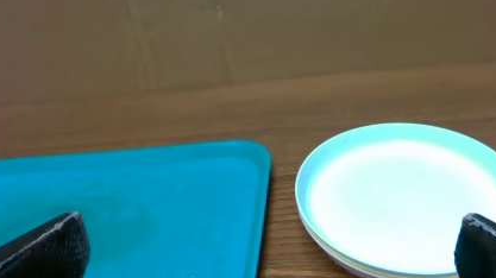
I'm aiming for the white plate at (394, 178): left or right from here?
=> right
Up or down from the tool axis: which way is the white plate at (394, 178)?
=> down
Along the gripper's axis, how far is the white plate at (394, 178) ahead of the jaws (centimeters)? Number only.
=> 22.6
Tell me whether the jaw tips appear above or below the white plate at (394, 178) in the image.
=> below
